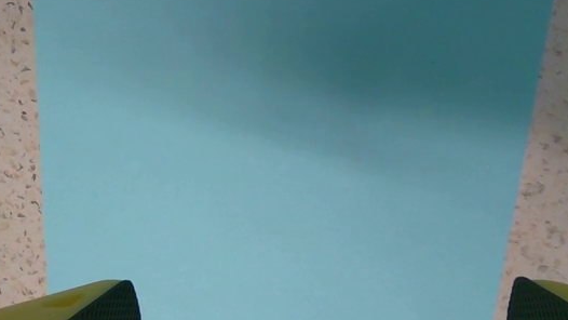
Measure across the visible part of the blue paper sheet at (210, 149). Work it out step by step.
Physical size ≈ 18.9 cm
Opposite edges: (41, 136), (519, 174)
Apparent size = √((519 - 41)² + (174 - 136)²) = 480 px
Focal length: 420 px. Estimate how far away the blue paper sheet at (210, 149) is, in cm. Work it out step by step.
Distance from the camera = focal length × physical size / apparent size = 420 × 18.9 / 480 = 16.5 cm
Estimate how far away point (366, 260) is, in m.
0.172
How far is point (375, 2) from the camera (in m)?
0.152
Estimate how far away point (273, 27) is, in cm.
15.5
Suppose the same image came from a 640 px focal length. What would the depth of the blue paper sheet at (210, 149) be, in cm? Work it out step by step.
Distance from the camera = focal length × physical size / apparent size = 640 × 18.9 / 480 = 25.2 cm
